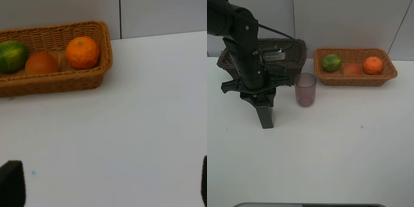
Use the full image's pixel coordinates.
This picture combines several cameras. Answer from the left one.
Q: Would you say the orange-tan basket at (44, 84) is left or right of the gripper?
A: Left.
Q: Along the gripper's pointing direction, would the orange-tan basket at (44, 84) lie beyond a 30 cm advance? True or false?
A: True.
